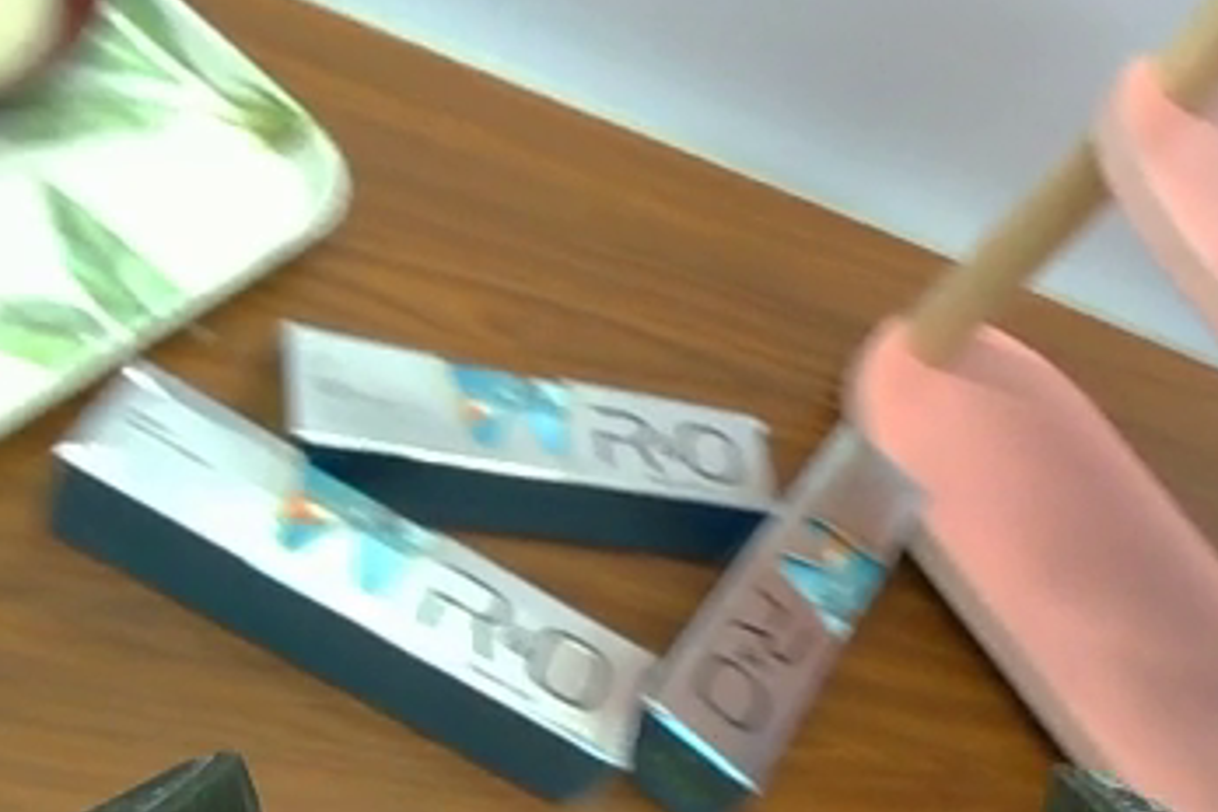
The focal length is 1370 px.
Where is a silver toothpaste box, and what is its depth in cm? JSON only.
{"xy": [187, 495], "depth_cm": 39.4}
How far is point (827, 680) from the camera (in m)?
0.550
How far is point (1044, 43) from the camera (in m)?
0.704
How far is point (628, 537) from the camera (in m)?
0.517
